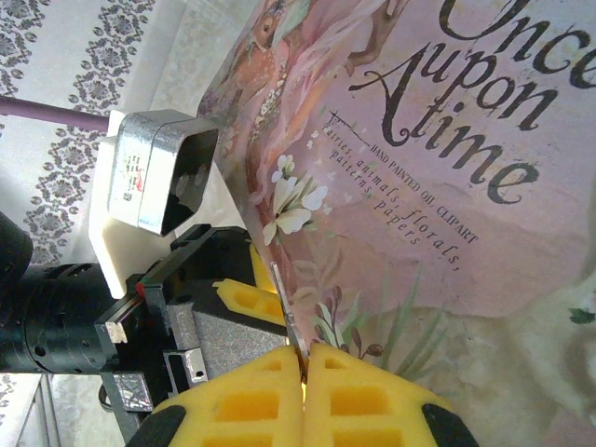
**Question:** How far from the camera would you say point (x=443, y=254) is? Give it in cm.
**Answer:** About 8.9 cm.

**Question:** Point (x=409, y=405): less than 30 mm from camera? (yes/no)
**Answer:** No.

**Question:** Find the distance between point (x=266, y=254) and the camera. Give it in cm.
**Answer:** Point (x=266, y=254) sits about 13.7 cm away.

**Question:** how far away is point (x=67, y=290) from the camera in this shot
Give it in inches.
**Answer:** Estimated at 6.7 in.

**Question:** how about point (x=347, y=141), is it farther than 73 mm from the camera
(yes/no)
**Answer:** Yes.

